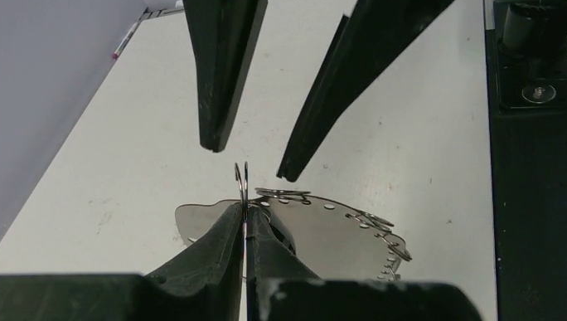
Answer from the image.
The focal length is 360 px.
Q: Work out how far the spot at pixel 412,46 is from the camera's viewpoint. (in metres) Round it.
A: Approximately 0.52 metres.
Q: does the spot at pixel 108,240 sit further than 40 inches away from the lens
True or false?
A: False.
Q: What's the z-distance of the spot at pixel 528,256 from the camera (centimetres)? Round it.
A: Approximately 33 centimetres.
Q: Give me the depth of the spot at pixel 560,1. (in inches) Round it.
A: Approximately 14 inches.
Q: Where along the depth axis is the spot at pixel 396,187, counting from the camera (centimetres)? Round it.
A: Approximately 41 centimetres.
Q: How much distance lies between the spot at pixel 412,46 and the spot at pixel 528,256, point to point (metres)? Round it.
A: Approximately 0.32 metres.
